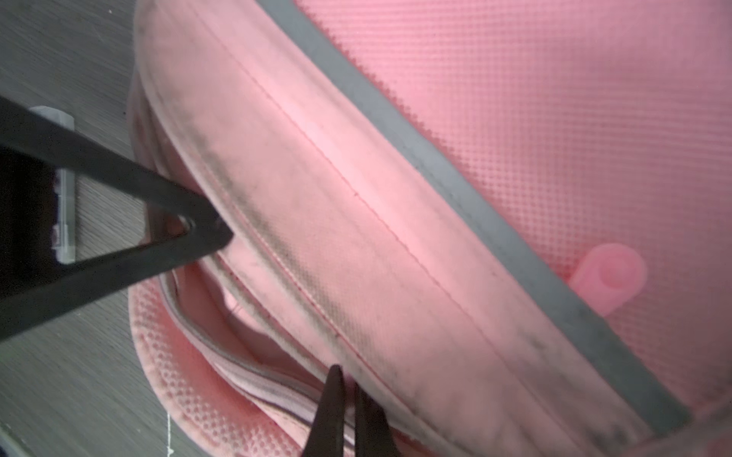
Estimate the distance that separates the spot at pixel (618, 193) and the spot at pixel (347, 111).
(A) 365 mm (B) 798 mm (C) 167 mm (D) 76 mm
D

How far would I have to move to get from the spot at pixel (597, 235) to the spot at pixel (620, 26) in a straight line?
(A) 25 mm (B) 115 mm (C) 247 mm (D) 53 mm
D

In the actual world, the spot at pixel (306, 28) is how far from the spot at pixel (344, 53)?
15 mm.

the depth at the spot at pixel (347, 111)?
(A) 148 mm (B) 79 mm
B

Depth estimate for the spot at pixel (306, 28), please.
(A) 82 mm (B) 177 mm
A

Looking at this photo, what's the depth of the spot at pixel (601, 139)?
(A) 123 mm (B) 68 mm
B

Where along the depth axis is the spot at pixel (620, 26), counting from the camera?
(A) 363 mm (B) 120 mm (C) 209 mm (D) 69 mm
D

